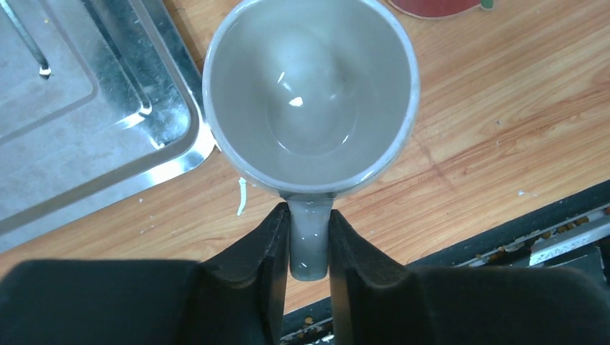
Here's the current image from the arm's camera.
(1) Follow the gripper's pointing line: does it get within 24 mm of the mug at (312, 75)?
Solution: No
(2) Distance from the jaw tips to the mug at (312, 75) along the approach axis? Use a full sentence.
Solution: To be level with the mug at (312, 75), the gripper must still advance 44 mm.
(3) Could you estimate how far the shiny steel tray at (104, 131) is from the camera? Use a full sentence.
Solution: Relative to the camera, the shiny steel tray at (104, 131) sits at a depth of 204 mm.
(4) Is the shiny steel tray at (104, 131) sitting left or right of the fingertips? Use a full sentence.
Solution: Measured against the claw, the shiny steel tray at (104, 131) lies left.
